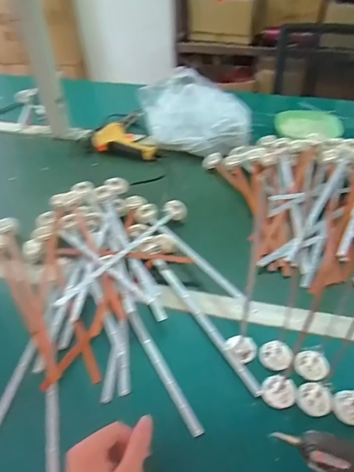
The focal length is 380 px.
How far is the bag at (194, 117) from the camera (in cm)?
87.0
